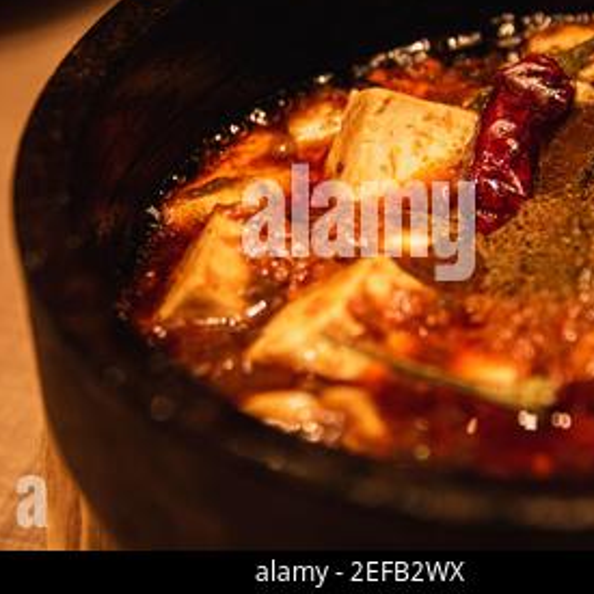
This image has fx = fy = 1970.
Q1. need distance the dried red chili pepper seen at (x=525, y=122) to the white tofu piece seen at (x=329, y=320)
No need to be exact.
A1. Around 63 mm.

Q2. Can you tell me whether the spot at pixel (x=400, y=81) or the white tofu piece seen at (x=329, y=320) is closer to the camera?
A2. That would be the white tofu piece seen at (x=329, y=320).

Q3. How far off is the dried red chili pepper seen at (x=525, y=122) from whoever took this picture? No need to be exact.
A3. That's 372 mm.

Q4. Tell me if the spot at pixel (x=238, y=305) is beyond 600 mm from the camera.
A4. Nope.

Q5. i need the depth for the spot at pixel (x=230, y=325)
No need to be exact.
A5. Roughly 350 mm.

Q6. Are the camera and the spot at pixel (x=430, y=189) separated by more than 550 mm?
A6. Nope.

